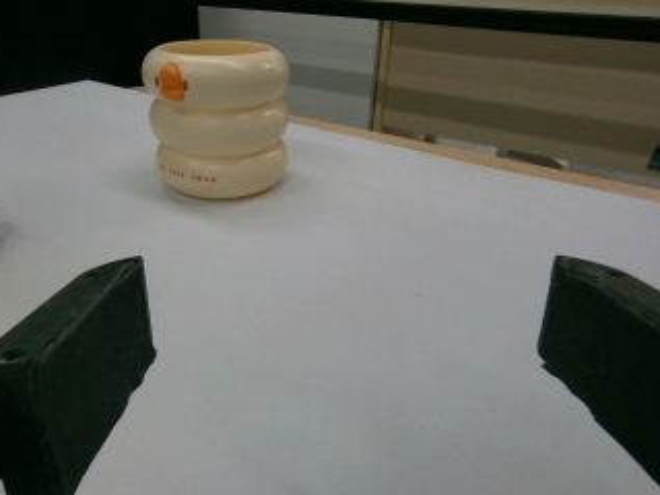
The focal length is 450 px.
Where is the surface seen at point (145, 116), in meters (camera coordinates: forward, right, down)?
(0.502, -0.212, -0.151)

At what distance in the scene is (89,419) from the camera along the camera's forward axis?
7.0cm

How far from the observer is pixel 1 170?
1.164 feet

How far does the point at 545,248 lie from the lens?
11.43 inches

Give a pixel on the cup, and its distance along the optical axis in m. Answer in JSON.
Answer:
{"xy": [215, 118], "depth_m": 0.291}

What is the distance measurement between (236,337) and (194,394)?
3.6 centimetres

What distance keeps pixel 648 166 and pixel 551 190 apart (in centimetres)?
112.7

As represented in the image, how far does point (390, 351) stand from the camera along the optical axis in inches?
8.07

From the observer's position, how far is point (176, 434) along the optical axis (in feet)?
0.530

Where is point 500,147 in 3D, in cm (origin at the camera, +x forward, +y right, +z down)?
(141.4, 52.5, -31.0)

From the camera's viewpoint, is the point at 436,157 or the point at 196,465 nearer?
the point at 196,465

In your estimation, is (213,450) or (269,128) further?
(269,128)

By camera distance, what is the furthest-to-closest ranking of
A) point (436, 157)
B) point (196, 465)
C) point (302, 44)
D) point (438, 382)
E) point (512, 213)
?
point (302, 44)
point (436, 157)
point (512, 213)
point (438, 382)
point (196, 465)

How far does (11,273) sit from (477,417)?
24.6 centimetres

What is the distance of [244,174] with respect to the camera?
316mm

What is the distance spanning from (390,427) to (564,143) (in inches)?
54.34

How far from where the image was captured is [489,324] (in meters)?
0.225

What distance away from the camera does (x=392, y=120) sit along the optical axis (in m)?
1.533
